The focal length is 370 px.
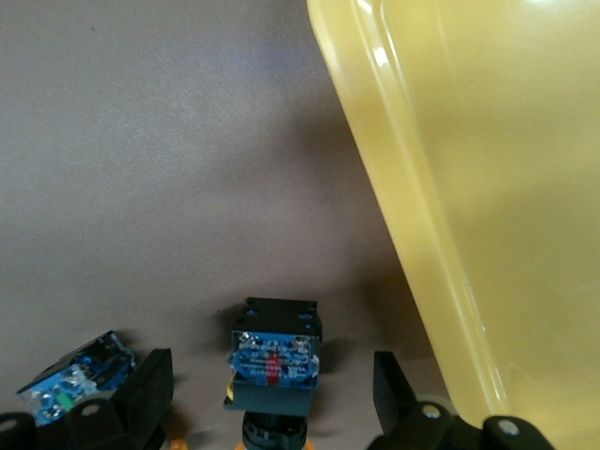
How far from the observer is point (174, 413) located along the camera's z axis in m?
0.191

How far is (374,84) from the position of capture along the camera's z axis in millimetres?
116

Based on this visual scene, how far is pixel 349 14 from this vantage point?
0.111 meters

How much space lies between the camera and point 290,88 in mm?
143

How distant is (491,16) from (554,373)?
15.5cm

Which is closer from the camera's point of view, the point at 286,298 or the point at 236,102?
the point at 236,102

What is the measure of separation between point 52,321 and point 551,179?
0.236 meters

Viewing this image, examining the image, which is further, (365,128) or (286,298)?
(286,298)

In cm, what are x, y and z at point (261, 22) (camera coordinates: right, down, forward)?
(-1.4, -7.6, 13.8)

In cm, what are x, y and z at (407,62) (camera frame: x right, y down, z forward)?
(4.0, -6.1, 13.7)

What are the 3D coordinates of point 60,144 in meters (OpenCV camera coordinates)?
(-0.104, -0.035, 0.158)

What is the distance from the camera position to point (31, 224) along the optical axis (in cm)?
16.9

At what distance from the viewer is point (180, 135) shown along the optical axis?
15.2 centimetres

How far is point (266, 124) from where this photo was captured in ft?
0.484

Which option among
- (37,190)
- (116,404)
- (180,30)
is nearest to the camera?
(116,404)

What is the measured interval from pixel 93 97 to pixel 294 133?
8.5 centimetres

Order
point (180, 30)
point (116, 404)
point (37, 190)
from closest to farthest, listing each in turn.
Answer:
point (116, 404) < point (180, 30) < point (37, 190)

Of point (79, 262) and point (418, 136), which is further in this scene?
point (79, 262)

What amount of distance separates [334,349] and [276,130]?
103 millimetres

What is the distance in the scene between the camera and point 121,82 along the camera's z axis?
14.9 centimetres

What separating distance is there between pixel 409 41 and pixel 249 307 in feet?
0.407

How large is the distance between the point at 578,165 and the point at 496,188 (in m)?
0.031

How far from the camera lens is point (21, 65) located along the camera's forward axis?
5.92 inches
